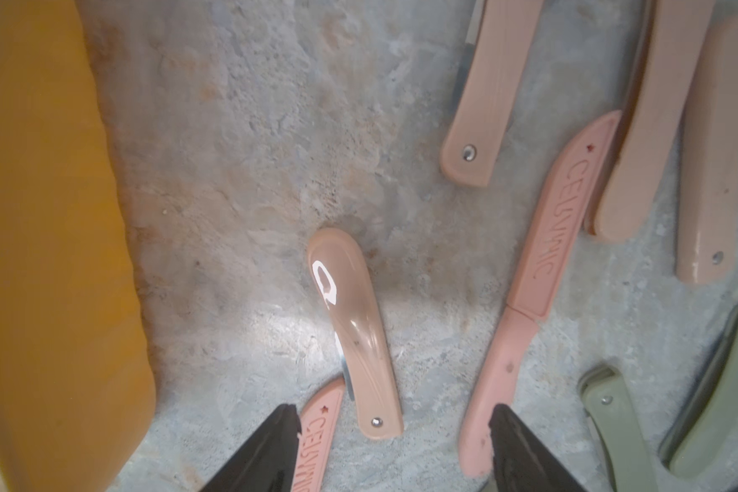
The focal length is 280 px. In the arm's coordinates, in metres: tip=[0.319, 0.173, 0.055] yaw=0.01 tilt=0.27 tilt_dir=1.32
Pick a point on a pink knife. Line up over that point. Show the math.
Pink knife: at (572, 178)
Going straight down, the gripper lands at: (389, 353)
Gap right in the image ≈ 0.078 m
Gap up in the image ≈ 0.074 m
Image right, in the arm's axes = (cos(yaw), sin(yaw)) = (cos(0.01), sin(0.01)) = (1.000, 0.010)
Image up, in the arm's axes = (-sin(yaw), cos(yaw)) = (-0.010, 1.000)
Move = gap right * image right + gap up * image up = 0.078 * (1.000, 0.010) + 0.074 * (-0.010, 1.000) = (0.077, 0.075) m
New position = tip + move = (0.319, 0.173) + (0.077, 0.075) = (0.396, 0.248) m
Distance to move = sqrt(0.077^2 + 0.075^2) = 0.107 m
Lined up before moving (within 0.02 m)? 0.107 >= 0.02, so no
